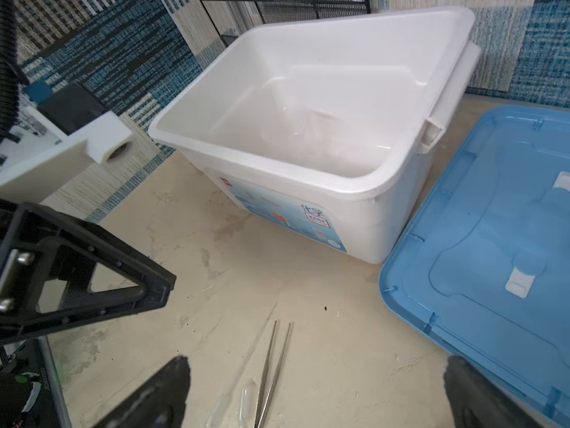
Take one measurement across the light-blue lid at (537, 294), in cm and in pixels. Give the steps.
Actual size ≈ 34.9 cm
Edge pixels: (537, 108), (537, 409)
Size in the image = 409 − 108 = 301 px
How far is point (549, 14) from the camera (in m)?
0.34
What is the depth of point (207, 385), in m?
0.32
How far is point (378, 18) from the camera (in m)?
0.30
